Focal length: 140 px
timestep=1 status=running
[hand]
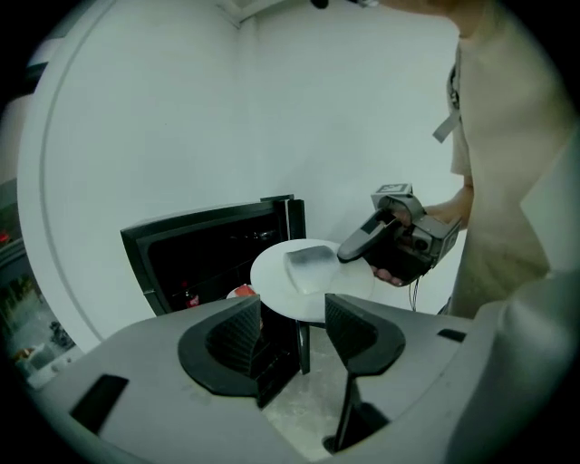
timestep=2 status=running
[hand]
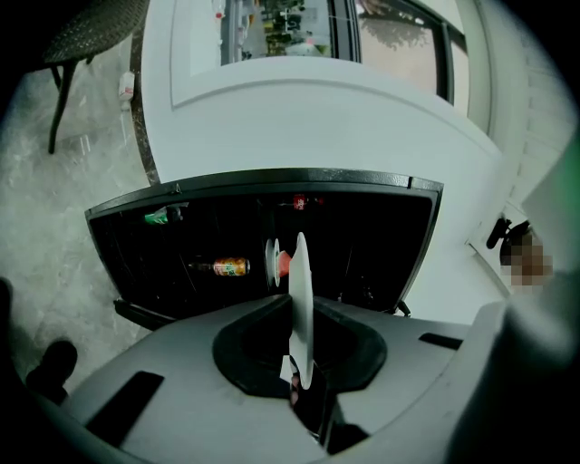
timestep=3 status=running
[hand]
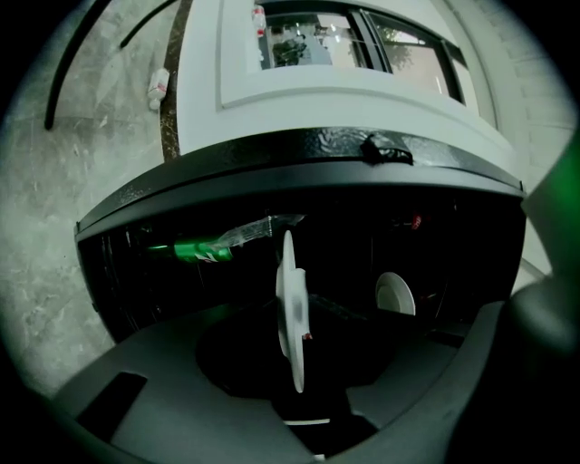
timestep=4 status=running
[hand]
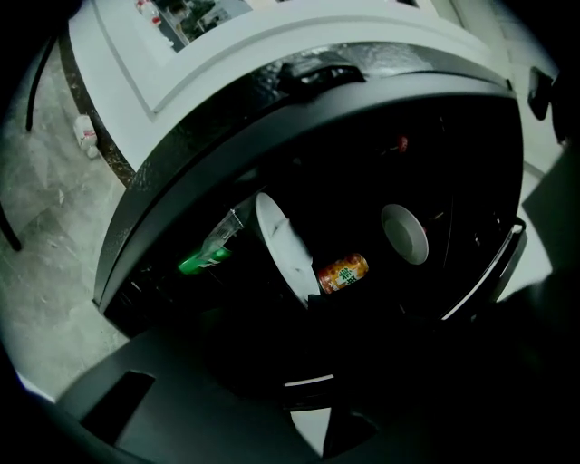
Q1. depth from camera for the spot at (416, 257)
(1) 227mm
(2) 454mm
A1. 1

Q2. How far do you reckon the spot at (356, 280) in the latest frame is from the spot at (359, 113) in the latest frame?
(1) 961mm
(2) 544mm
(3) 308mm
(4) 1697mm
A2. 3

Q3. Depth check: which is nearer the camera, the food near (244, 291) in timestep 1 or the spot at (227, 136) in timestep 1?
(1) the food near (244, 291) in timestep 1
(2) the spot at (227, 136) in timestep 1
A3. 1

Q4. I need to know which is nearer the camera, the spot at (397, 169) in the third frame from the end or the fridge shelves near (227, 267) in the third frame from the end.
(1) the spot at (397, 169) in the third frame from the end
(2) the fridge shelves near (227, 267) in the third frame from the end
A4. 1

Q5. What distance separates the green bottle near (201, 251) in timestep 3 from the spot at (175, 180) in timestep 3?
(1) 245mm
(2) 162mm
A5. 2

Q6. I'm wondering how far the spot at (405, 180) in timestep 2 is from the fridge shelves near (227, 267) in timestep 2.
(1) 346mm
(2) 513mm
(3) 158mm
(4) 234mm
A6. 2

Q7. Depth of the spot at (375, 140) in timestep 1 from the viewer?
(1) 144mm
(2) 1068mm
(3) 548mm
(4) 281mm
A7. 3

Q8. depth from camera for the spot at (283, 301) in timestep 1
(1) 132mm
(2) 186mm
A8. 1

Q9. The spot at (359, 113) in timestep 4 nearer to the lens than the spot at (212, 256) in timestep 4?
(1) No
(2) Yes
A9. 2

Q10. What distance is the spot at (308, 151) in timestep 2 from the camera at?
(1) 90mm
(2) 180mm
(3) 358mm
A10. 2

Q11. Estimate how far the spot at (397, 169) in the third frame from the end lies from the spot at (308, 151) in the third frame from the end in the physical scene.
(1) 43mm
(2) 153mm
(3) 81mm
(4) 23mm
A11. 2

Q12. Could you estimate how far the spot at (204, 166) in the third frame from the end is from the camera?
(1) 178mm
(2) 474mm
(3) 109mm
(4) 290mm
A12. 1

